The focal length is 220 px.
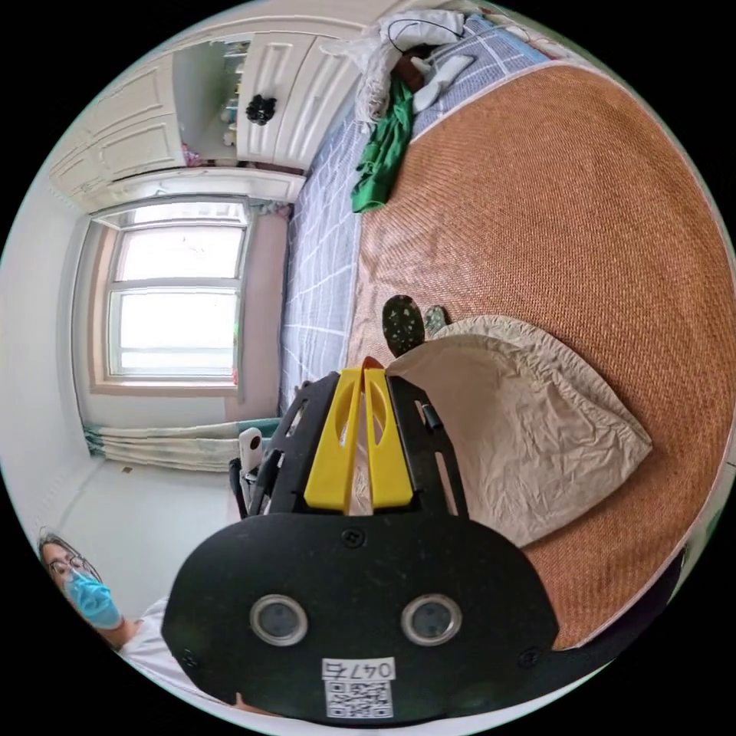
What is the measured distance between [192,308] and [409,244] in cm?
307.0

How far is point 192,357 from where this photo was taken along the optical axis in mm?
2310

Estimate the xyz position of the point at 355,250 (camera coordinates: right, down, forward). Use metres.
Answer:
(-0.052, -0.435, 0.681)

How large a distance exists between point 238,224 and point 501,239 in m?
3.132

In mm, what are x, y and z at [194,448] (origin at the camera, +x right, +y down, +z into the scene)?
(-1974, 812, 1868)

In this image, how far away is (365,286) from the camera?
61.3 cm

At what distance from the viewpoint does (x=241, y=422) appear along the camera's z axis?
216.0 cm

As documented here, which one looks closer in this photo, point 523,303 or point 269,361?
point 523,303

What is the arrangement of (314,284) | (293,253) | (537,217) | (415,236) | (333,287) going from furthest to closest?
1. (293,253)
2. (314,284)
3. (333,287)
4. (415,236)
5. (537,217)

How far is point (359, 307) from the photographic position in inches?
25.40

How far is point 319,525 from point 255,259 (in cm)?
277.9

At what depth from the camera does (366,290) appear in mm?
603

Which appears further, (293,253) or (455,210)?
(293,253)

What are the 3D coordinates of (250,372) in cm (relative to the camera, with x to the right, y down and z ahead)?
(-138.8, -2.9, 227.9)

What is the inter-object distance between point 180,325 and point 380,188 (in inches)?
120.92

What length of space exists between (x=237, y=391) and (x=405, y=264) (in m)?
2.473

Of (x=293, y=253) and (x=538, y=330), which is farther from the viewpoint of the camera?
(x=293, y=253)

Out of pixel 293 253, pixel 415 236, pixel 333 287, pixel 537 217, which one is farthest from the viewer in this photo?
pixel 293 253

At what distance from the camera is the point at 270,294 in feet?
7.278

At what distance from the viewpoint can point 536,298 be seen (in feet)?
0.676

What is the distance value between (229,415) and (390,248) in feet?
8.531

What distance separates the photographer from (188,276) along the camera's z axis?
2.027m

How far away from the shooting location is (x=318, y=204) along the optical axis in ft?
3.949
